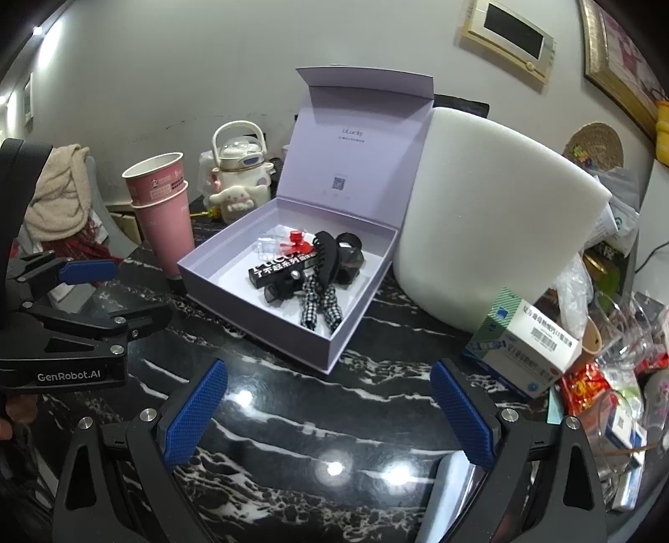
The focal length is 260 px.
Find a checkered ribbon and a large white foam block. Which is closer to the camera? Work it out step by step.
Checkered ribbon: at (314, 300), depth ≈ 30.3 cm
Large white foam block: at (500, 211), depth ≈ 20.3 cm
Compare the depths: 20.3 < 30.3
Closer to the camera: large white foam block
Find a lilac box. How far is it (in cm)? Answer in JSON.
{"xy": [361, 129], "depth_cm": 35.0}
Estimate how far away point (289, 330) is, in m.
0.239
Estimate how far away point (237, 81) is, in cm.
47.6
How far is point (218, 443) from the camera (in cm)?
18.9
